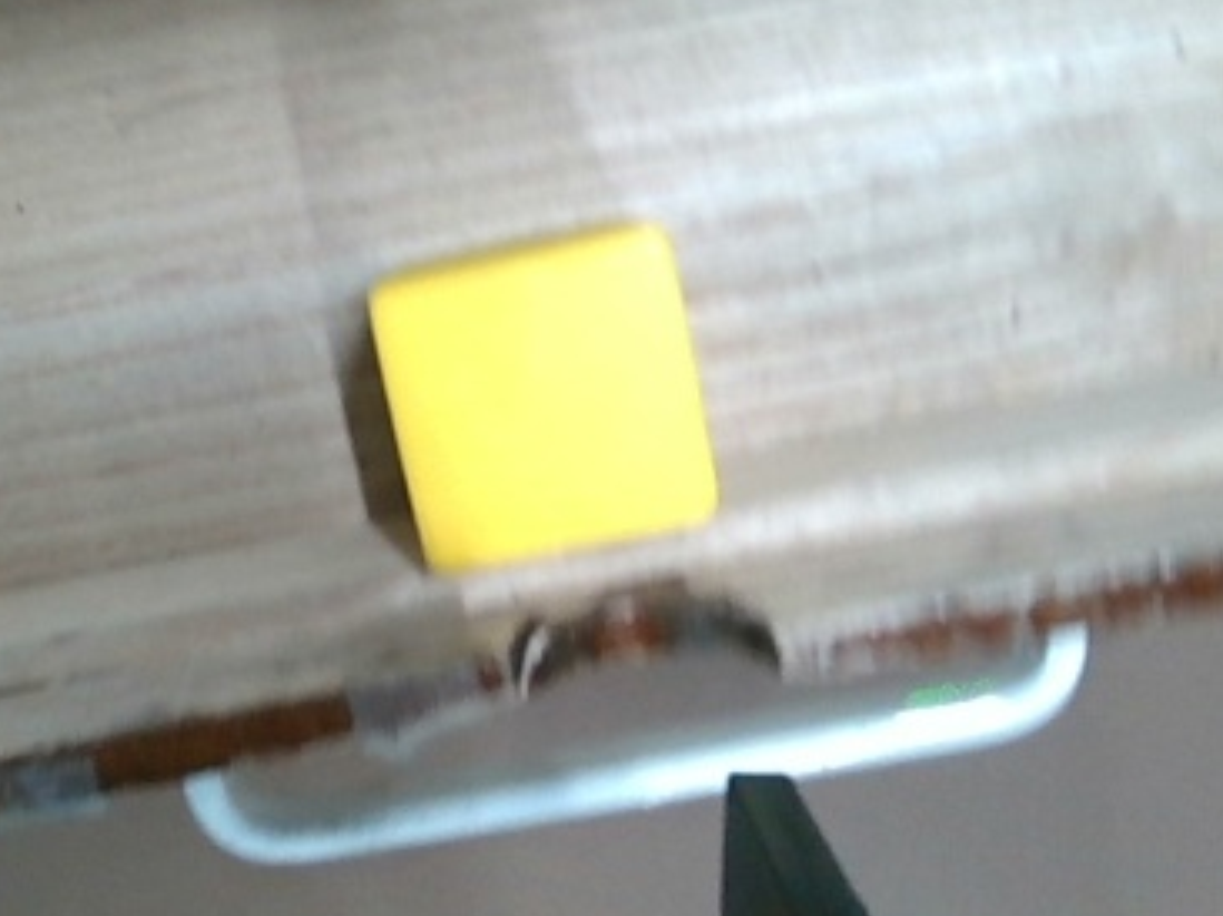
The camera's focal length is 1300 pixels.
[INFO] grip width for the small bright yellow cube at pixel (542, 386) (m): 0.049
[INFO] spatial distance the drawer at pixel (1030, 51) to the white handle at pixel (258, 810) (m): 0.206
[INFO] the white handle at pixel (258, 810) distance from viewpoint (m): 0.240
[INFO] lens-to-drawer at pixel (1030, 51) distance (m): 0.248
